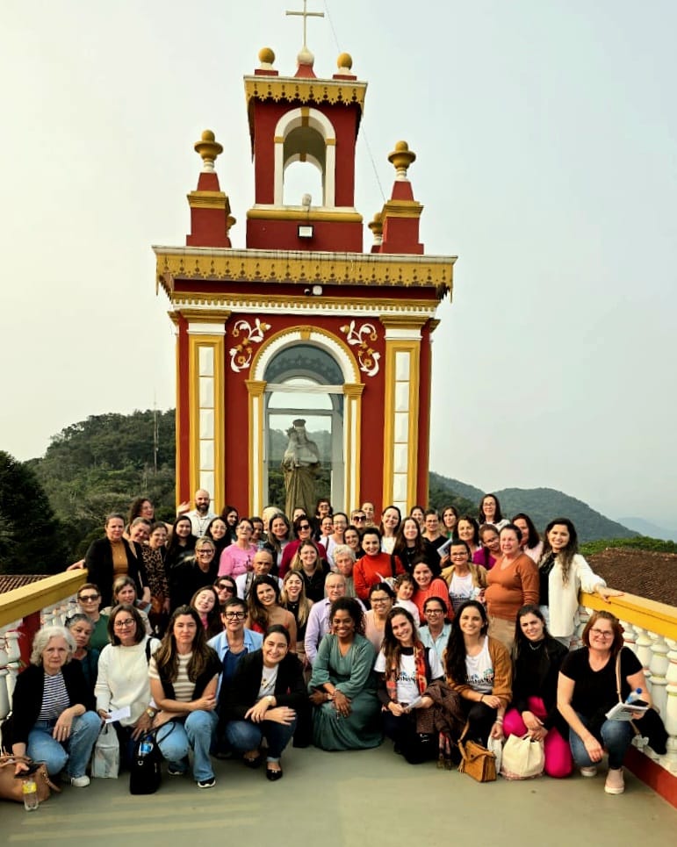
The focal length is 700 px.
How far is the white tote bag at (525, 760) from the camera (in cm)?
389.8
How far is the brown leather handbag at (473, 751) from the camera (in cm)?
393.6
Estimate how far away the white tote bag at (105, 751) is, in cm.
394.5
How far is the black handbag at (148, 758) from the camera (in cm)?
377.1
